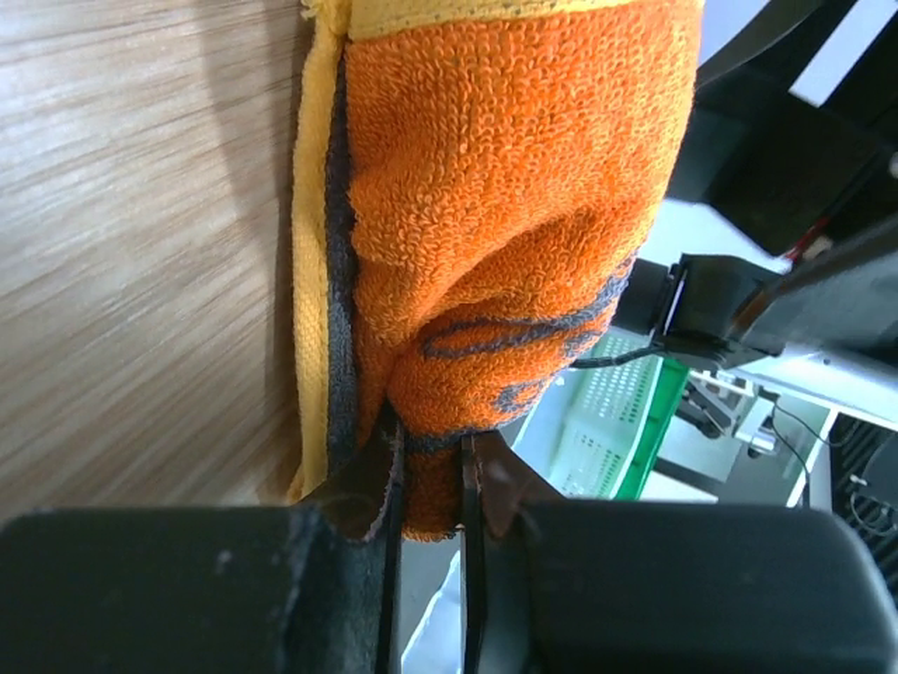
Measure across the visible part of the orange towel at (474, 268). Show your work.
Actual span ≈ 6.4 cm
Opposite edges: (296, 268), (627, 268)
Apparent span = 627 - 296 = 331 px
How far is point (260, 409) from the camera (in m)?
0.111
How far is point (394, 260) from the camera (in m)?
0.096
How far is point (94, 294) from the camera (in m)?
0.069
